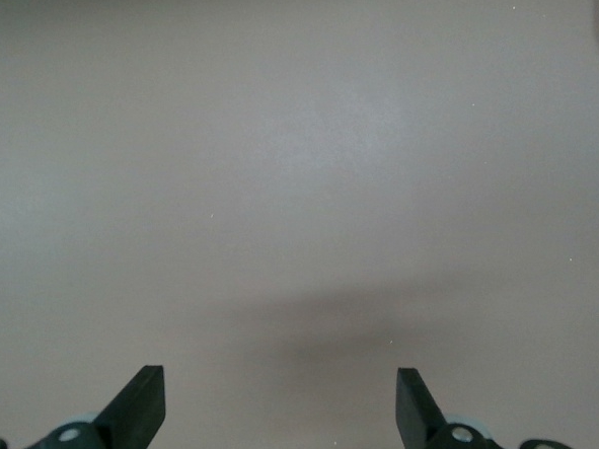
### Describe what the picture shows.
A plain greyish surface with a soft shadow and a few tiny pale specks fills the view, with two black gripper fingers at the bottom edge.

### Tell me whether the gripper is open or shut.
The gripper is open, with a wide gap between its two fingers.

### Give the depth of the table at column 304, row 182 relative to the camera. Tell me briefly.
Estimated at 51.9 centimetres.

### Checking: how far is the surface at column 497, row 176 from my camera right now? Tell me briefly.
Looks like 49.6 centimetres.

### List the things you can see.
Two black gripper fingers, a plain greyish surface

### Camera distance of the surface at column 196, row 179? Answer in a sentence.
It's about 53.5 centimetres away.

